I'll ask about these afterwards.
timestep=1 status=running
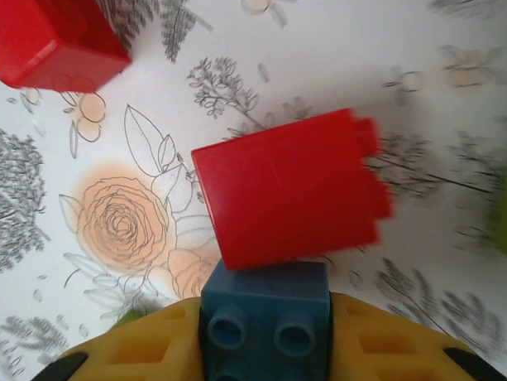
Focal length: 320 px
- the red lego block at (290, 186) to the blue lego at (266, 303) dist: 0.028 m.
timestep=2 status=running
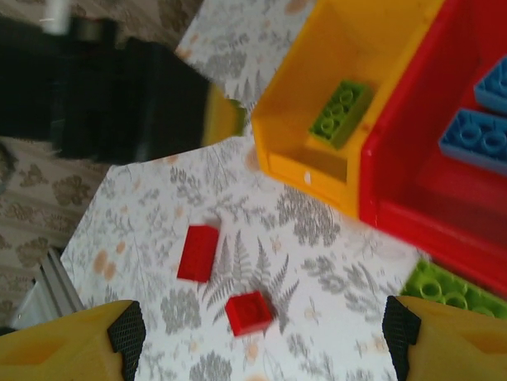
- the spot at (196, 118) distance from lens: 0.174 m.
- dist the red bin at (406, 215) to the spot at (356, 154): 0.053 m.
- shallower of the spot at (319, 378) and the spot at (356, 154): The spot at (356, 154).
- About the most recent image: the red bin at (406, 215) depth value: 0.215 m.
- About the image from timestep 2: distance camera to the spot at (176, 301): 0.387 m.
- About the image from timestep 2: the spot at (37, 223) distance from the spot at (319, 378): 0.620 m.
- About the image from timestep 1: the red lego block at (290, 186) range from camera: 0.074 m.
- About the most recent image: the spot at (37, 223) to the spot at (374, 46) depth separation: 0.322 m.
